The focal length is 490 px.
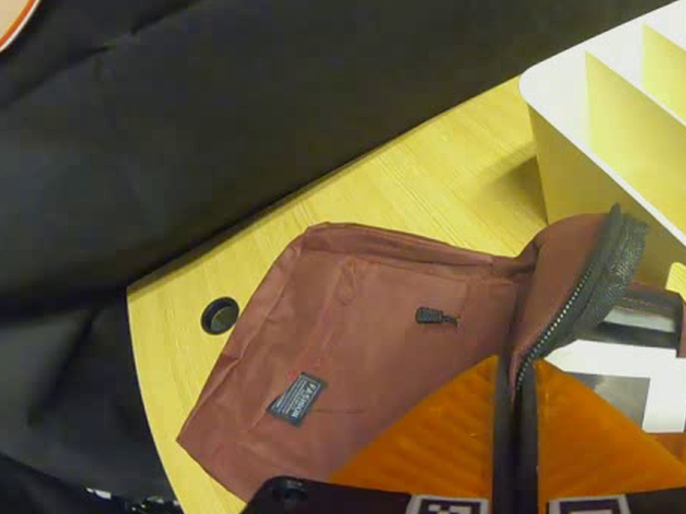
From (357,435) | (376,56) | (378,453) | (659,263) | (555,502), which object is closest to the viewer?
(555,502)

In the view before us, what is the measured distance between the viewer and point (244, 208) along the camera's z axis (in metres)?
0.595

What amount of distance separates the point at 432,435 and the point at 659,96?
0.469 meters

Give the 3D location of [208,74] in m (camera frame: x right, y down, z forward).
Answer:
(-0.137, -0.182, 0.412)

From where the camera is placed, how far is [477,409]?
0.371 ft

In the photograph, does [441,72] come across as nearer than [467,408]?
No

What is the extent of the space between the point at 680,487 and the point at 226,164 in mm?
512

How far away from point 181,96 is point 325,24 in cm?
15.9

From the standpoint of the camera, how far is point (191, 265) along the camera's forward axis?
0.622 meters

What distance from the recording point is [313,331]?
0.394m

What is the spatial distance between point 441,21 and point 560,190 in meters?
0.254

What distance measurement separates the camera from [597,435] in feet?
0.303

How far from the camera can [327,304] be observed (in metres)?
0.401

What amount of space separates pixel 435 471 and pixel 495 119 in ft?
1.933

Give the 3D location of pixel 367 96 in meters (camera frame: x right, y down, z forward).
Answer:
(0.022, -0.202, 0.515)

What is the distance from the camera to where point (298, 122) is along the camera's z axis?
507 millimetres

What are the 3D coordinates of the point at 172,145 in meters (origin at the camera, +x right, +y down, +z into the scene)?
(-0.179, -0.117, 0.459)

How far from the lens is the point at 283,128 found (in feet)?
1.656

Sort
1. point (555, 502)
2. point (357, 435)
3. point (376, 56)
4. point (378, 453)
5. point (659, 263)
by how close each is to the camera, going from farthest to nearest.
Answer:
point (376, 56)
point (357, 435)
point (659, 263)
point (378, 453)
point (555, 502)

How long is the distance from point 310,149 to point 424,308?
27.0 centimetres

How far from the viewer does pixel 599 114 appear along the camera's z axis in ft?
1.259

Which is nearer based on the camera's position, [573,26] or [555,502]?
[555,502]

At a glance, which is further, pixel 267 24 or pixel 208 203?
pixel 208 203
